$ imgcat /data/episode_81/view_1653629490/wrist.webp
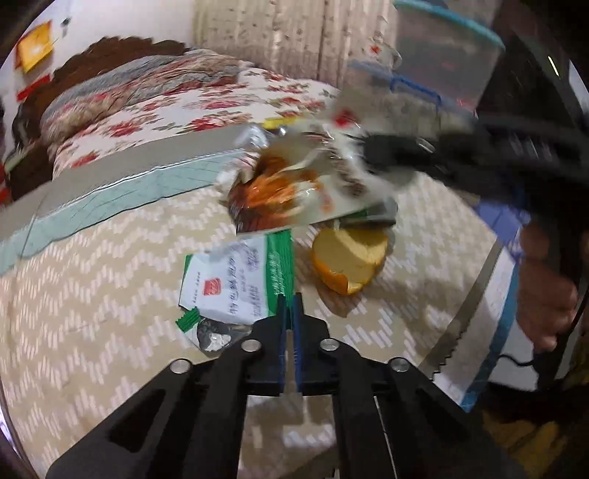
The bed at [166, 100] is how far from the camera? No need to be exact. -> About 859 millimetres
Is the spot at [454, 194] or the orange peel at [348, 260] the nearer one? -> The orange peel at [348, 260]
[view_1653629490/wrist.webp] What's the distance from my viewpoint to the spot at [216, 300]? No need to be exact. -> About 136 millimetres
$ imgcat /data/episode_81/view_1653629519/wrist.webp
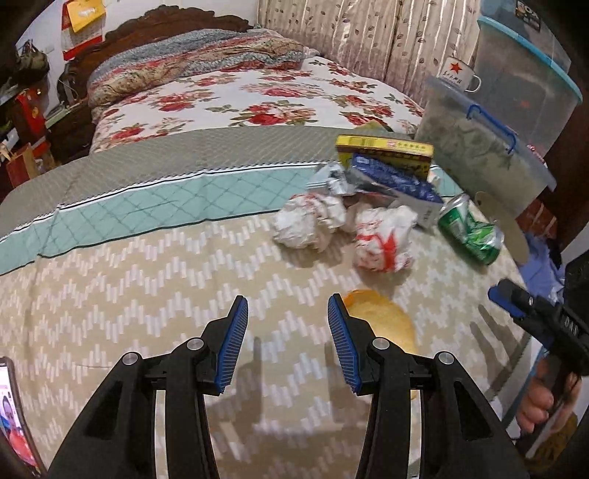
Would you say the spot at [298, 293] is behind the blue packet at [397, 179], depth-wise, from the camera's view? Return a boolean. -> False
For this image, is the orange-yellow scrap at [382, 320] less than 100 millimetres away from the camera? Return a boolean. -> False
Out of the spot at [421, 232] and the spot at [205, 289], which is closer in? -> The spot at [205, 289]
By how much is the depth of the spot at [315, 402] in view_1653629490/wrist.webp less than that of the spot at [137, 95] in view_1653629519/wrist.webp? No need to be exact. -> 590 millimetres
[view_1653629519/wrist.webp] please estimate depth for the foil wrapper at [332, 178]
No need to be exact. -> About 176 millimetres
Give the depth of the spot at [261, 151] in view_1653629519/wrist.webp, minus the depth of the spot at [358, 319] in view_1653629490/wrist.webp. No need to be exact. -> 145 millimetres
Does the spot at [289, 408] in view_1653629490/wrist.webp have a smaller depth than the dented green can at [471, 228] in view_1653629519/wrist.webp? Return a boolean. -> True
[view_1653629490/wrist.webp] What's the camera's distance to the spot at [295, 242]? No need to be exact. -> About 208 millimetres
